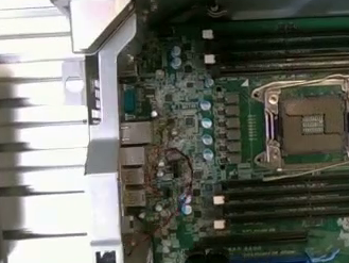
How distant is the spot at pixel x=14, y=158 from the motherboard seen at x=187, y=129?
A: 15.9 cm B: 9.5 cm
A
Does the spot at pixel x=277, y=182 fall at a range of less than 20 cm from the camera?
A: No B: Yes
A
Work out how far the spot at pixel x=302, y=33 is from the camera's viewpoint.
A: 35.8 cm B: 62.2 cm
A
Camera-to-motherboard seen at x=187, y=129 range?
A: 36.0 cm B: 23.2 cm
A
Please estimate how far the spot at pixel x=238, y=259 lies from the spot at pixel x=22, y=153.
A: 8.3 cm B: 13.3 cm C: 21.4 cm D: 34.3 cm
C
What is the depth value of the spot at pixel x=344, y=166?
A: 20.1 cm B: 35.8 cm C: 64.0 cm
B
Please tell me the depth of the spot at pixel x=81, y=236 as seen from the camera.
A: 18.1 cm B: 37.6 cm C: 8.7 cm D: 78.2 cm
B
